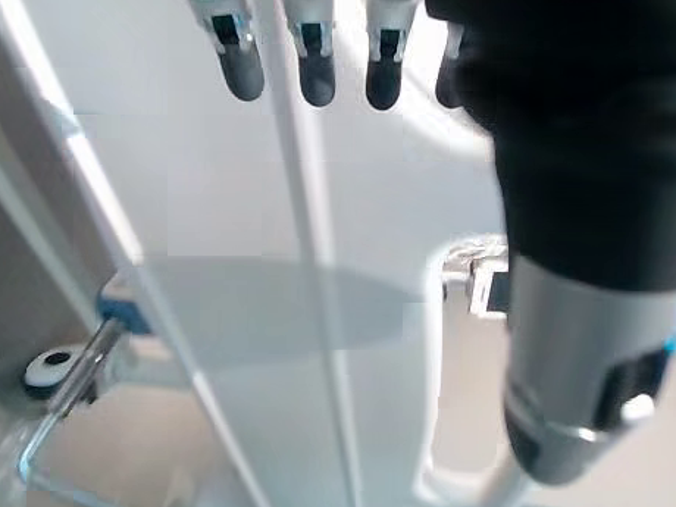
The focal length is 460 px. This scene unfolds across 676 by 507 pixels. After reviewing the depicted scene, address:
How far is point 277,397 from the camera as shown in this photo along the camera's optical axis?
38.4 cm

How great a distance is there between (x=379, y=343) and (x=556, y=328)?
0.235 metres

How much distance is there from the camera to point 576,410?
8.5 centimetres

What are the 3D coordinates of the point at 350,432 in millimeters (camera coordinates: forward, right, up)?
(390, 12, -152)

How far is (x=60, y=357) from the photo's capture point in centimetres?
76.7

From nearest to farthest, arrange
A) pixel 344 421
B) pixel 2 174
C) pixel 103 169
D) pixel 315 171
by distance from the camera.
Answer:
pixel 315 171 < pixel 103 169 < pixel 344 421 < pixel 2 174

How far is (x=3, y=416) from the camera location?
29.25 inches

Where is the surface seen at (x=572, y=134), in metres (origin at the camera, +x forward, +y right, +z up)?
(0.056, 0.029, 0.015)

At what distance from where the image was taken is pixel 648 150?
0.168 feet

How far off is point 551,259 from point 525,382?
33 mm

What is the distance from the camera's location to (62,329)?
32.16 inches

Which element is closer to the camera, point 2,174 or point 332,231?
point 332,231

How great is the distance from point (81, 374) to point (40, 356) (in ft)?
1.422

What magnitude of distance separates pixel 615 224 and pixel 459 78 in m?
0.030

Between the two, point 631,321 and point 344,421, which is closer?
point 631,321

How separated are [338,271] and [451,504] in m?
0.314

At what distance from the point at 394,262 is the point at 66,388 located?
33.4 centimetres

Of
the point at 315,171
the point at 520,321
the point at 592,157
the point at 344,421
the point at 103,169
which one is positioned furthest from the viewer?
the point at 344,421

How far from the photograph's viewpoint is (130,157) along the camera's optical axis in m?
0.262

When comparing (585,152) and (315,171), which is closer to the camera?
(585,152)

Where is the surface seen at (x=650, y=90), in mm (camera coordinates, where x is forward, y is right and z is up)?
(49, 34, 18)

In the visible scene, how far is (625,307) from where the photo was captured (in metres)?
0.067

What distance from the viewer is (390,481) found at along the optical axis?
1.420ft
